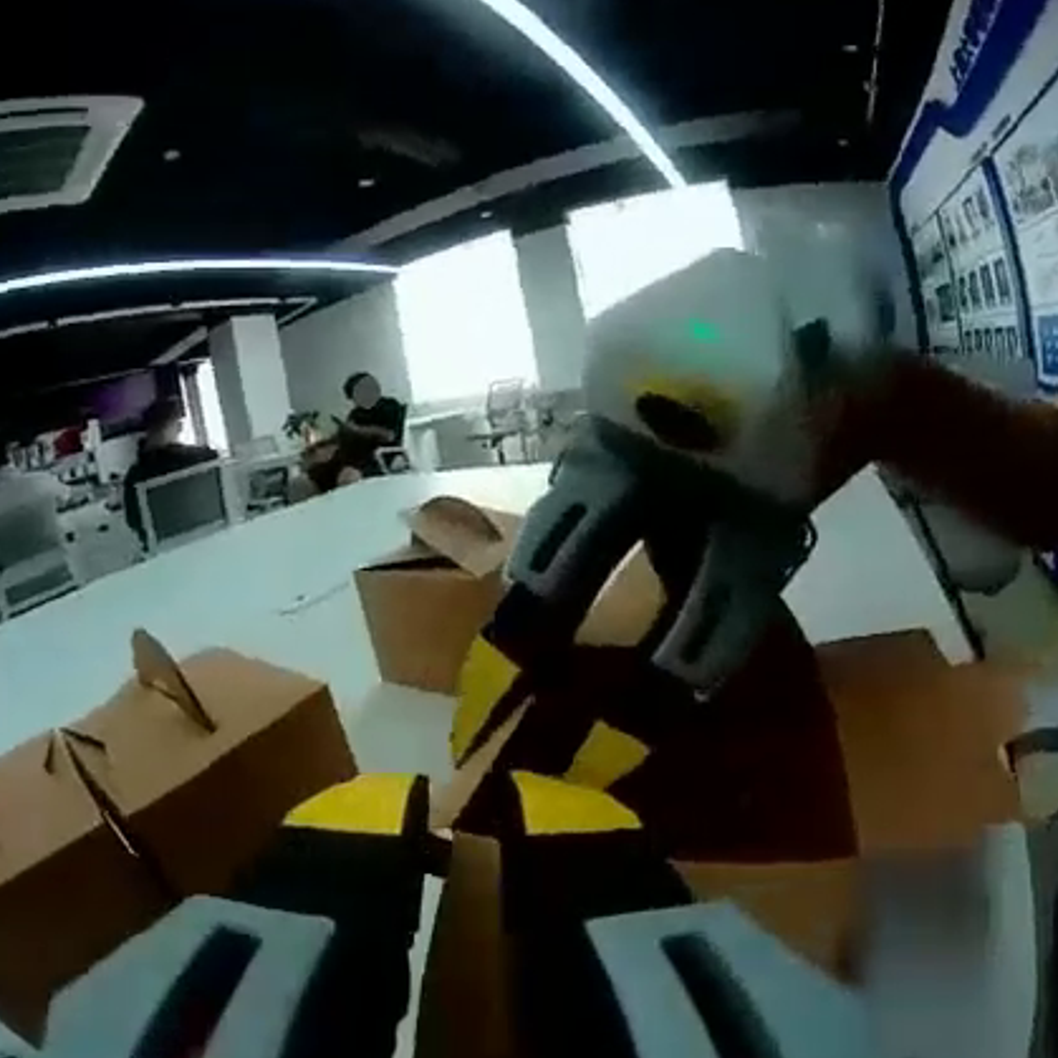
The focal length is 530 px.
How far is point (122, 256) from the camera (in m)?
2.956
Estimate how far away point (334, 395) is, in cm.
562.9
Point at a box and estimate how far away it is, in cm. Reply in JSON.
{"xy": [430, 592], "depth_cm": 30.9}
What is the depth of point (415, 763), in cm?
26.4
